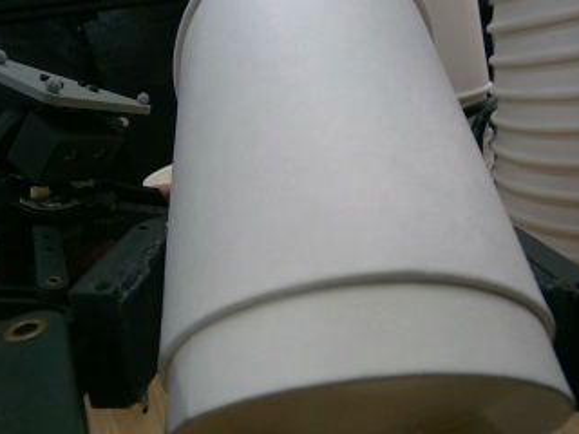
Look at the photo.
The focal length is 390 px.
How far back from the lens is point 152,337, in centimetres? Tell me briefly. Close to 7.2 cm.
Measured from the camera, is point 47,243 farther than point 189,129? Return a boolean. True
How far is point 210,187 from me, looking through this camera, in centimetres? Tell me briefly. Looks like 6.4 cm.
